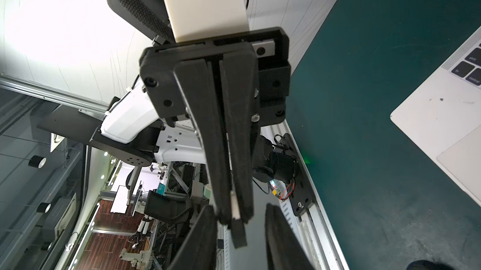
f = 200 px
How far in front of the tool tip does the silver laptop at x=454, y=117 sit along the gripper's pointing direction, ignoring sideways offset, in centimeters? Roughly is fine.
16
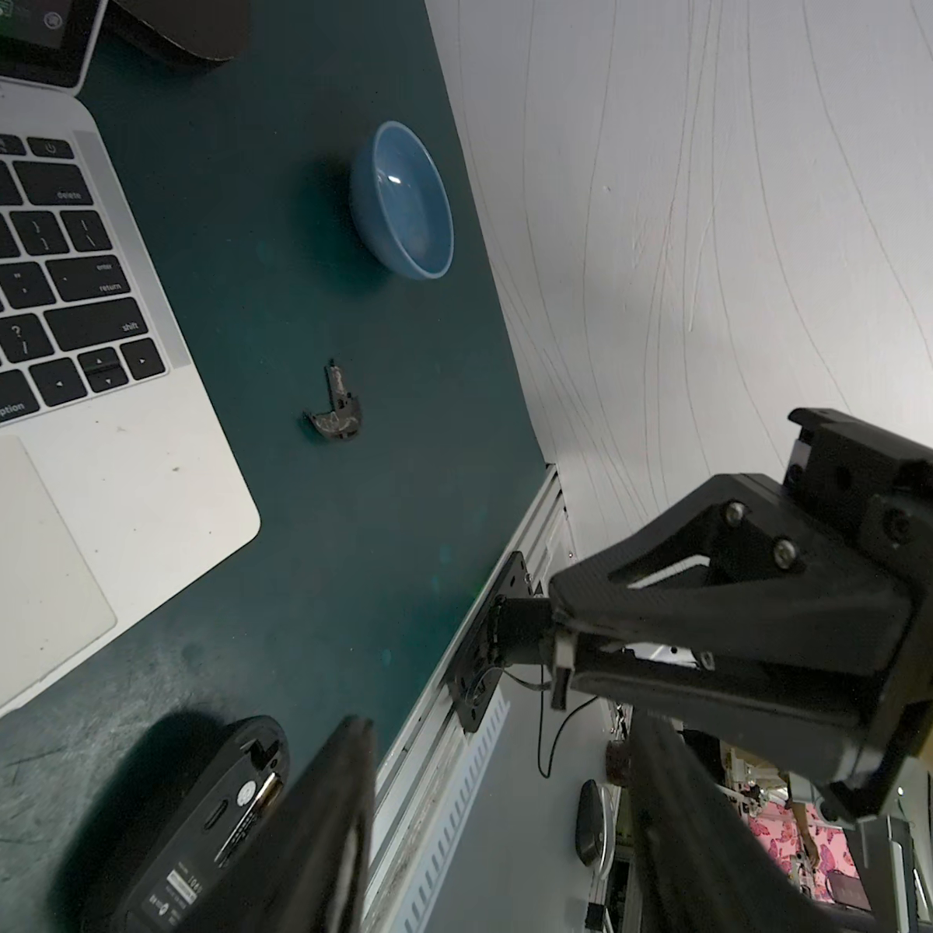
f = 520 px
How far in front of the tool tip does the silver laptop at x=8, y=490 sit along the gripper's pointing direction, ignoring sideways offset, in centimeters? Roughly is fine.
11
